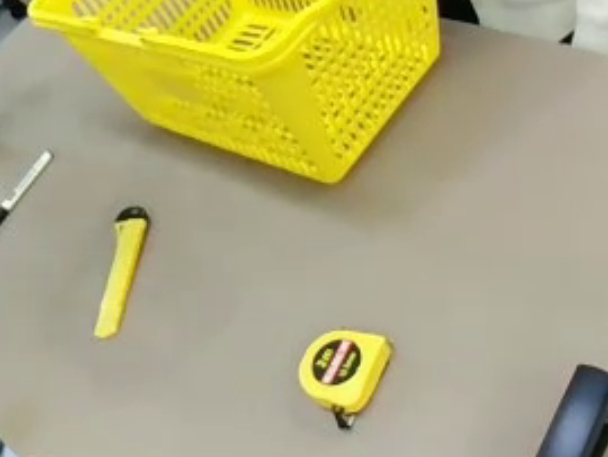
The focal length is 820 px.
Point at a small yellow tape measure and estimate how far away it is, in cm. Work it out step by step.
Location: (343, 365)
Edges: (323, 406), (359, 333)
Apparent size = √((359 − 323)² + (406 − 333)²) = 81 px
Physical size ≈ 5.9 cm
Depth = focal length × physical size ÷ apparent size = 820 × 5.9 ÷ 81 = 59.7 cm
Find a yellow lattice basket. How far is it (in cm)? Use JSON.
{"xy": [253, 5], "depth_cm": 91.4}
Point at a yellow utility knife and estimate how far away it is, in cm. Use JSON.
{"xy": [131, 223], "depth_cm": 81.9}
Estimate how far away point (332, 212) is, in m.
0.741
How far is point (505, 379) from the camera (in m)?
0.557
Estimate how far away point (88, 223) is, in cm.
92.3
